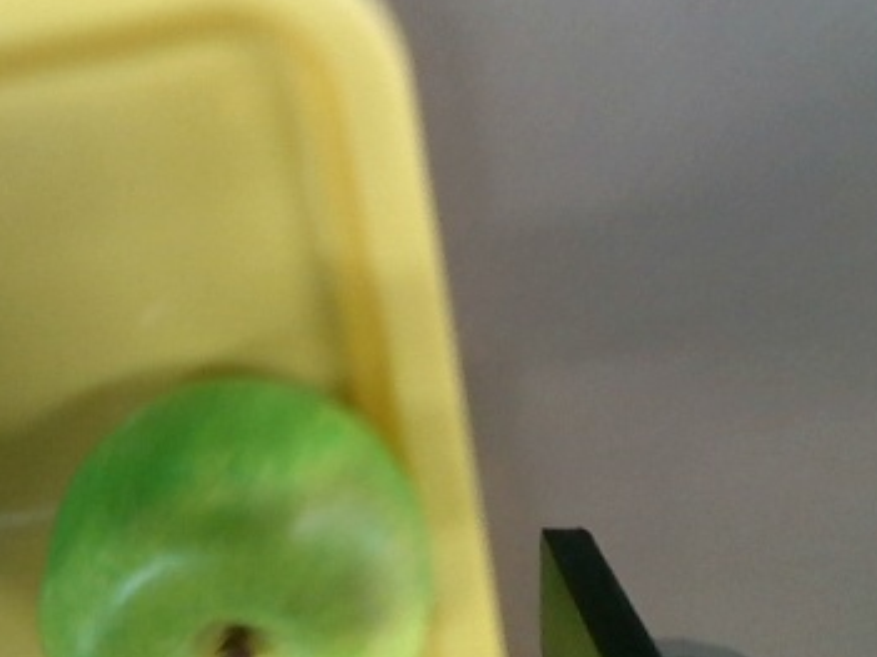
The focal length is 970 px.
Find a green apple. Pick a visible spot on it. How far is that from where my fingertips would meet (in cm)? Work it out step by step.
Where the fingertips would meet: at (257, 550), depth ~ 16.4 cm
Green apple: at (233, 608), depth ~ 18.1 cm
Ahead = object depth - fingertip depth = 18.1 - 16.4 = 1.7 cm
Right of the fingertips ~ -0.6 cm
Down from the fingertips ~ 1.7 cm
Total distance = sqrt(ahead**2 + right**2 + down**2) = sqrt(1.7**2 + (-0.6)**2 + 1.7**2) = 2.5 cm
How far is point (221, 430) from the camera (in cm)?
19.3
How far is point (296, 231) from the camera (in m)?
0.216
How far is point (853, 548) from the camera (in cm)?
25.9
